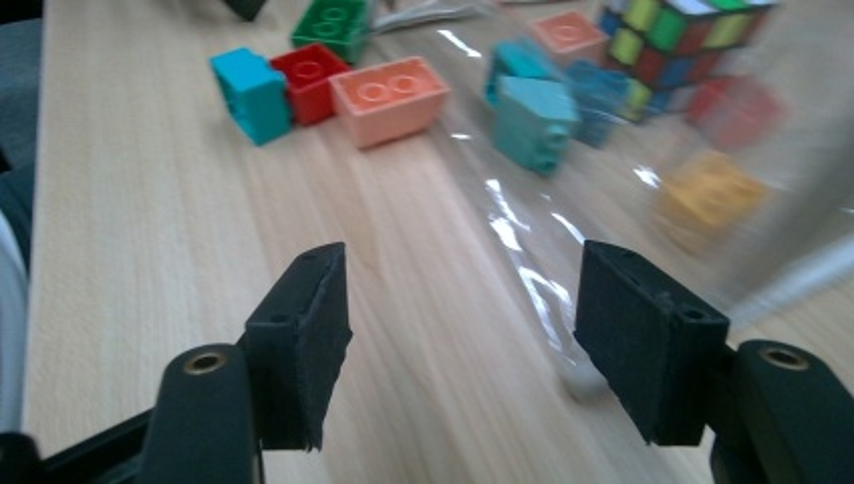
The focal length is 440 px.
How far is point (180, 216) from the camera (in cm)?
18.6
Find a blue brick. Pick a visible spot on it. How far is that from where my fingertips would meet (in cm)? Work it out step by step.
Where the fingertips would meet: at (461, 275), depth ≈ 11.2 cm
Blue brick: at (250, 83), depth ≈ 19.0 cm
Forward = object depth - fingertip depth = 19.0 - 11.2 = 7.8 cm
Right of the fingertips ≈ -8.5 cm
Down from the fingertips ≈ -7.8 cm
Distance = √(forward² + right² + down²) = √(7.8² + (-8.5)² + (-7.8)²) = 13.9 cm
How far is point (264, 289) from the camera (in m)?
0.17
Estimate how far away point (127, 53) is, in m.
0.25
